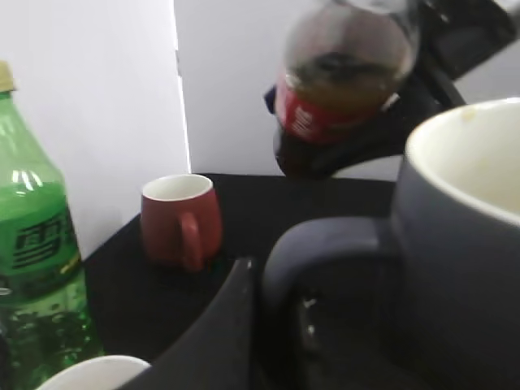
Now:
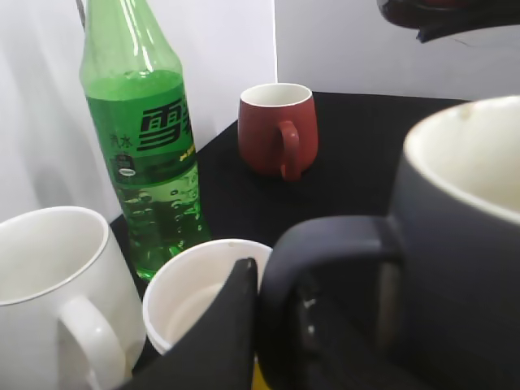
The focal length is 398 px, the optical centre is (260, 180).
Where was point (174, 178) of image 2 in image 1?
[54, 292]
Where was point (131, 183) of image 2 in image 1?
[6, 301]
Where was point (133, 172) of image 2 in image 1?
[8, 291]
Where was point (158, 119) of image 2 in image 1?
[35, 235]
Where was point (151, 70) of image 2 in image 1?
[30, 188]
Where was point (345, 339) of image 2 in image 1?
on the gripper
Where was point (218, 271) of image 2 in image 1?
out of view
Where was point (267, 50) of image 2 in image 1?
[176, 139]
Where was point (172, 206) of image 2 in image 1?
[53, 321]
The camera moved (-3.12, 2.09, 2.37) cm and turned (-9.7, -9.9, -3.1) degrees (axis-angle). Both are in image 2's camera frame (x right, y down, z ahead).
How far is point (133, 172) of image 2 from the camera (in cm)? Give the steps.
Match in image 1: (8, 291)
Lens distortion: small
Corrected for the turn = (8, 291) rotated by (9.7, 9.9, 3.1) degrees = (98, 204)
Shift in x = 98 - 133 = -35 px
Pixels from centre = 98 - 260 = -162 px
Depth = (focal length * move right - pixels from centre * move ahead) / shift = (398 * (-3.12) - (-162) * 2.37) / (-35) = (-1241.76 - (-383.94)) / (-35) = -857.82 / (-35) = 24.5 cm
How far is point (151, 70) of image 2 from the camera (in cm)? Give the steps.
Match in image 1: (30, 188)
Lens distortion: small
Corrected for the turn = (30, 188) rotated by (9.7, 9.9, 3.1) degrees = (114, 112)
Shift in y = 112 - 70 = 42 px
Pixels from centre = 112 - 180 = -68 px
Depth = (focal length * move down - pixels from centre * move ahead) / shift = (398 * 2.09 - (-68) * 2.37) / 42 = (831.82 - (-161.16)) / 42 = 992.98 / 42 = 23.6 cm
